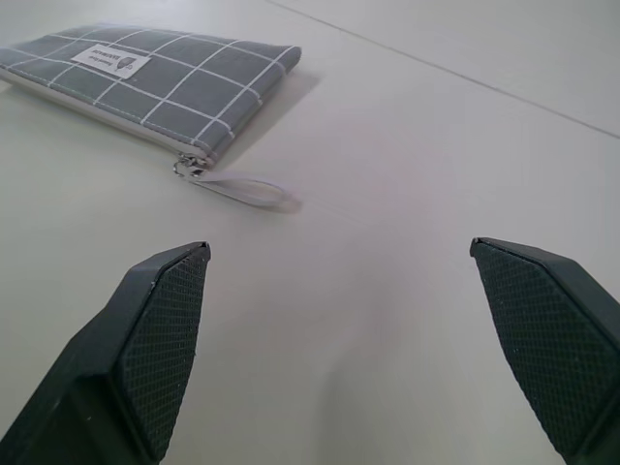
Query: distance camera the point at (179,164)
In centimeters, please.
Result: The depth is 21.4 centimeters.
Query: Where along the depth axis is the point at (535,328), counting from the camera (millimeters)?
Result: Looks like 74 millimeters.
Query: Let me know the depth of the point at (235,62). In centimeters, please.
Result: The point at (235,62) sits about 25.7 centimeters away.
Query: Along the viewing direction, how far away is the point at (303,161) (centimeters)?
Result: 22.2 centimeters from the camera.
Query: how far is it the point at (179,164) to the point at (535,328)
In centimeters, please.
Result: I'd say 19.0 centimeters.
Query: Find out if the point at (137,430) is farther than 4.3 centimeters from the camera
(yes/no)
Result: yes
